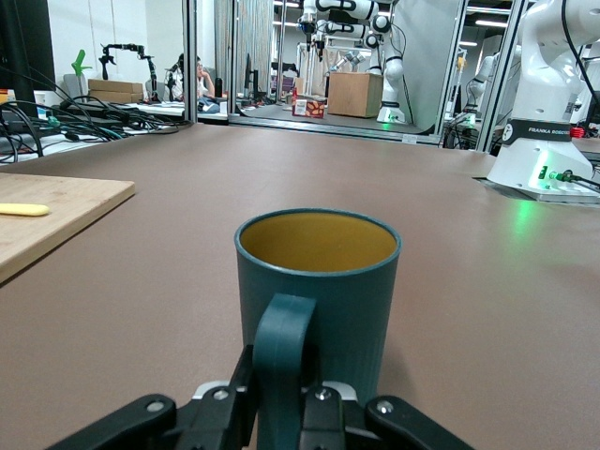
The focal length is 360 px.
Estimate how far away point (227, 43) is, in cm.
200.5
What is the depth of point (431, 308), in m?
0.304
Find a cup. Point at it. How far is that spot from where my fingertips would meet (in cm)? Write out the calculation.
Where the fingertips would meet: pixel (280, 366), depth ≈ 16.4 cm
Cup: pixel (320, 295), depth ≈ 14.8 cm
Ahead = object depth - fingertip depth = 14.8 - 16.4 = -1.6 cm
Right of the fingertips ≈ 1.7 cm
Down from the fingertips ≈ -3.5 cm
Straight-line distance = √(ahead² + right² + down²) = √((-1.6)² + 1.7² + (-3.5)²) = 4.2 cm
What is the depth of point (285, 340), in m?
0.131
